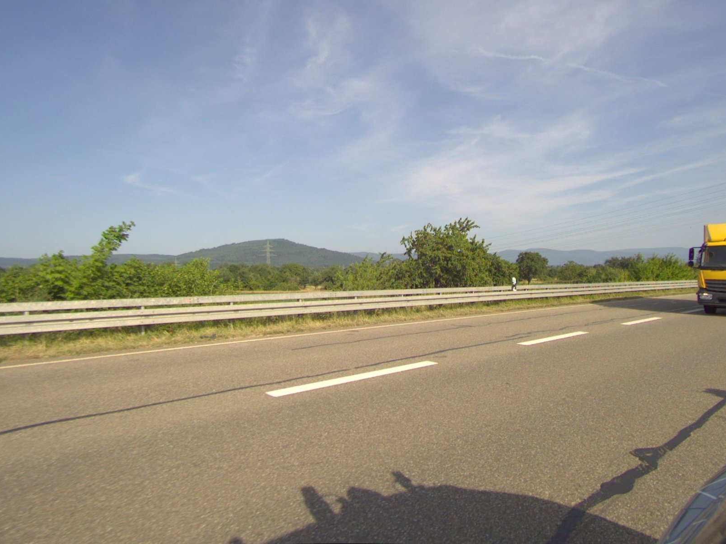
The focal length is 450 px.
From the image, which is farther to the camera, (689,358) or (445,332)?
(445,332)

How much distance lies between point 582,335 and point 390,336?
4469 mm

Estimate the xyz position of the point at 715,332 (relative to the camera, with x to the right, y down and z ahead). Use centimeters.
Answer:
(854, 142, 1121)

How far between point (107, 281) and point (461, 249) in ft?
97.7

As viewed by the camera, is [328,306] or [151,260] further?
[151,260]

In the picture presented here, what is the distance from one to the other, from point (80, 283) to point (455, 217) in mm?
30937

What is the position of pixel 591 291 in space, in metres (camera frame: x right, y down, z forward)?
(11.87, 0.96, 23.79)

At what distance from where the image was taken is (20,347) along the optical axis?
7755mm

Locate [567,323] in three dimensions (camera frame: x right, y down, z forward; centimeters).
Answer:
(569, 138, 1276)

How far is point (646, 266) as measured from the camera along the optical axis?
42060mm

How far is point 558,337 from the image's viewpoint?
1012 centimetres

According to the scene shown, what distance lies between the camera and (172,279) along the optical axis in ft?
52.8

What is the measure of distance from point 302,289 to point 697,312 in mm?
14401

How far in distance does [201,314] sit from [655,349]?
30.4ft

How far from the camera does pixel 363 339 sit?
378 inches

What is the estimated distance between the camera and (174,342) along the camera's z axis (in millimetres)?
8903

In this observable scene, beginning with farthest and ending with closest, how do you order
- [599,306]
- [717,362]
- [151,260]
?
[599,306] > [151,260] > [717,362]

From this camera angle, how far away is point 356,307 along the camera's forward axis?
1291cm

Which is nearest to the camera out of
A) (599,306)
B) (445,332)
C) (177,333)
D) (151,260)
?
(177,333)

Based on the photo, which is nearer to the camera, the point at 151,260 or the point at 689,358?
the point at 689,358

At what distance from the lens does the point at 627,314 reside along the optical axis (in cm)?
1538

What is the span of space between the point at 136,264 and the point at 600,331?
13355 millimetres

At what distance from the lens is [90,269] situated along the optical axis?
13.9 meters
